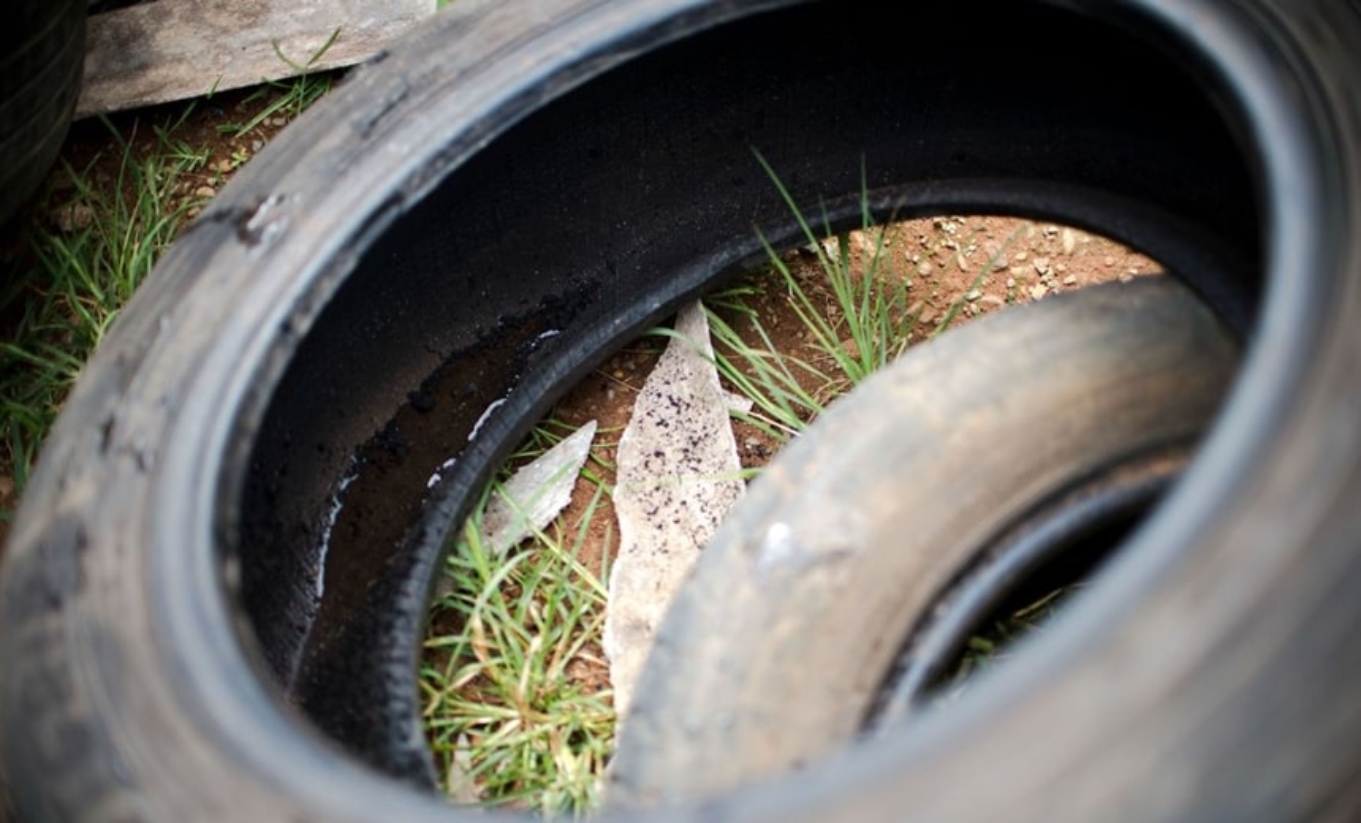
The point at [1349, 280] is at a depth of 0.764 m.
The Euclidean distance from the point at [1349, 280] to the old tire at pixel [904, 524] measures 0.203 m.
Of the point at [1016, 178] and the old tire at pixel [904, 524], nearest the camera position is the old tire at pixel [904, 524].
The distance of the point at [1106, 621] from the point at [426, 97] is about 0.384 m.
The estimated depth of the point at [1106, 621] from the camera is 0.716 m.
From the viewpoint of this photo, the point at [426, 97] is 0.925 m away.
